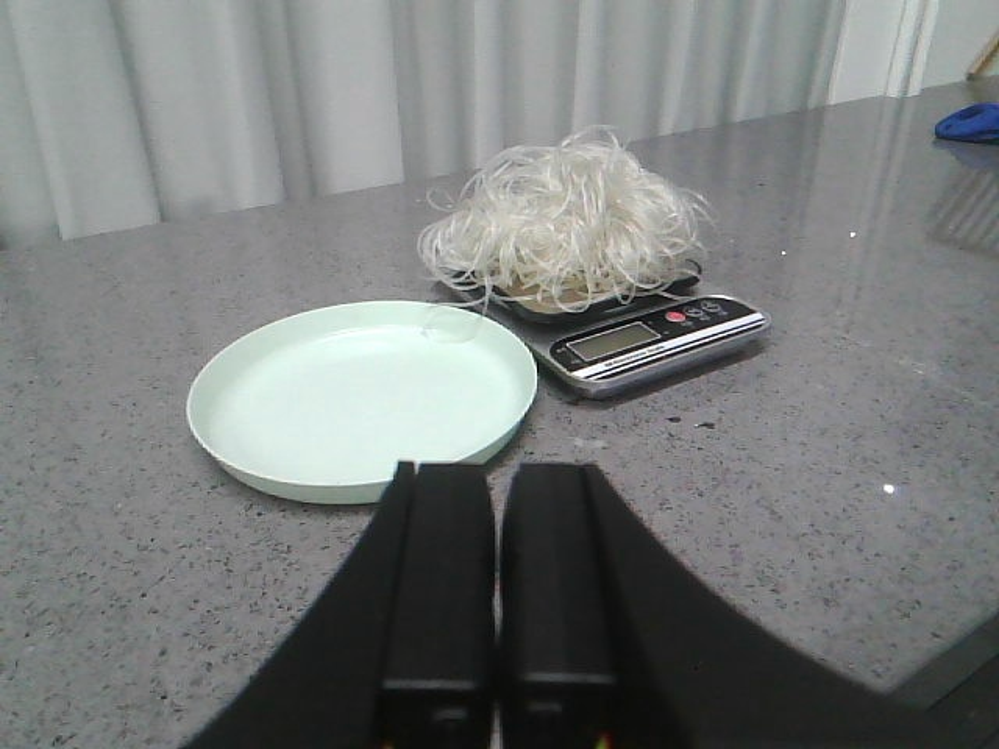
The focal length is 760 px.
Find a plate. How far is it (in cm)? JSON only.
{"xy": [309, 409], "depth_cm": 41.8}
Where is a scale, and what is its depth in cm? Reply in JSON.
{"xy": [615, 347], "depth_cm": 43.8}
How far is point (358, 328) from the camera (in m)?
0.489
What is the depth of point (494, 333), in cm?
46.0
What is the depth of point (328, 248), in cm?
64.3
